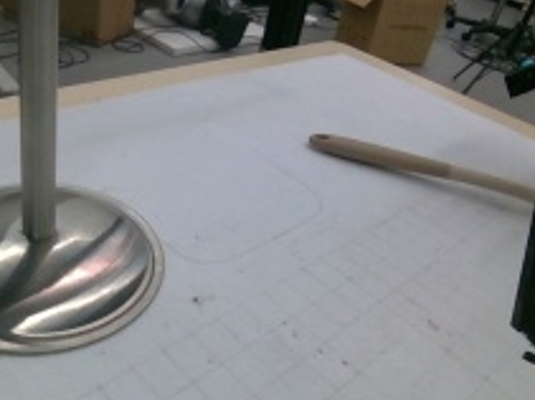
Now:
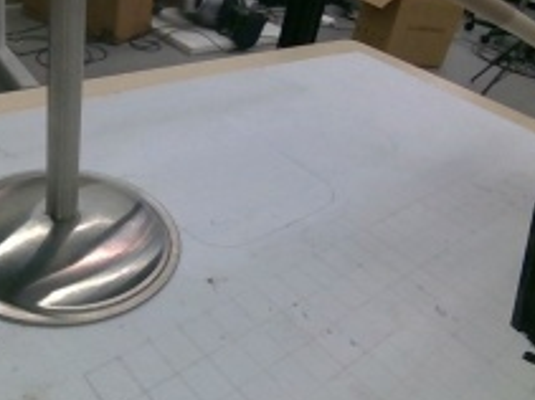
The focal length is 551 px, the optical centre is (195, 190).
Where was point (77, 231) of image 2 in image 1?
[54, 251]
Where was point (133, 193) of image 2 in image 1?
[114, 207]
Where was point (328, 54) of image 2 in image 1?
[312, 56]
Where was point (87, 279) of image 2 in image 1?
[65, 302]
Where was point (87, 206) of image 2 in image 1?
[65, 223]
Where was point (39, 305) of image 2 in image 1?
[14, 332]
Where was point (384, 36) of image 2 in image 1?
[366, 36]
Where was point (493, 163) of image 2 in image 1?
[480, 166]
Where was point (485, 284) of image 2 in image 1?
[477, 295]
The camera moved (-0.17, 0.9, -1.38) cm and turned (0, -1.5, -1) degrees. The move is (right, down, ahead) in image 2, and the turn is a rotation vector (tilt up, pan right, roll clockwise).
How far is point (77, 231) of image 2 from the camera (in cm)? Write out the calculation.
Same point in image 1: (54, 251)
Lens distortion: small
Without the rotation = (54, 251) rotated by (0, 1.5, 1) degrees = (68, 248)
Disparity in y = 248 - 231 = 17 px
Pixels from centre = 248 - 190 = 58 px
Depth = (focal length * move down - pixels from centre * move ahead) / disparity = (551 * 0.9 - 58 * (-1.38)) / 17 = (495.9 - (-80.04)) / 17 = 575.94 / 17 = 33.9 cm
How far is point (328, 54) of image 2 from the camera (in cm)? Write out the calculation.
Same point in image 1: (312, 56)
Lens distortion: small
Without the rotation = (312, 56) rotated by (0, 1.5, 1) degrees = (330, 57)
Disparity in y = 57 - 54 = 3 px, too small to triangulate
Depth ~ 75.7 cm
